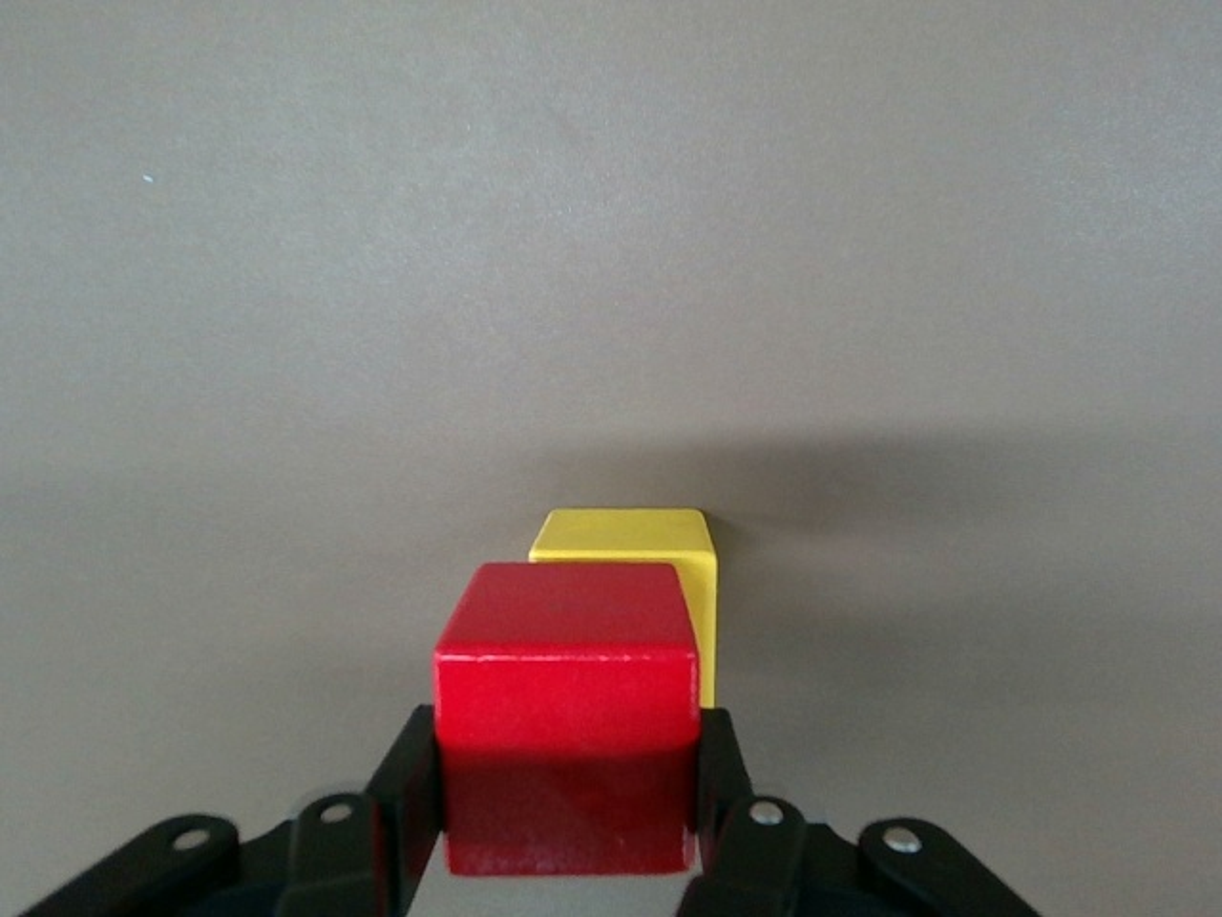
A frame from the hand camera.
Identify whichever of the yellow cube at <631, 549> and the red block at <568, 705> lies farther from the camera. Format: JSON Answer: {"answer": "yellow cube"}
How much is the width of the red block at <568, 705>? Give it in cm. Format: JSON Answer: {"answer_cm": 5.0}
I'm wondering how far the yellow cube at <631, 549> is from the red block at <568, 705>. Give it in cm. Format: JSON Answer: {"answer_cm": 6.5}
